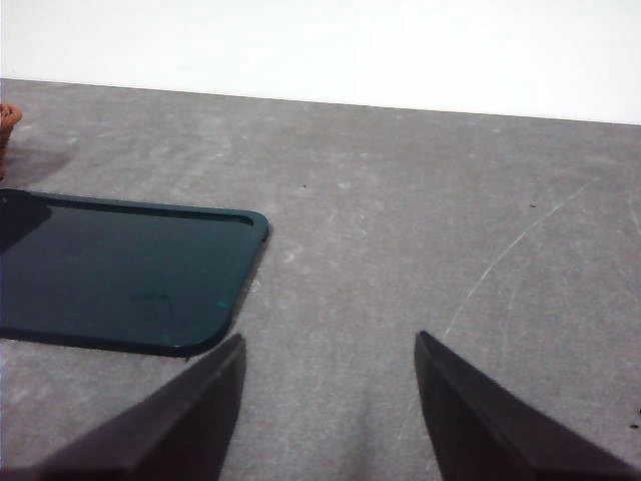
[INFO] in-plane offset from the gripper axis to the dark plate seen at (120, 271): left 6 in, then down 3 in
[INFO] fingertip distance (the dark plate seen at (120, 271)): 10 in
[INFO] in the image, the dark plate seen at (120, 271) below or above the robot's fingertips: above
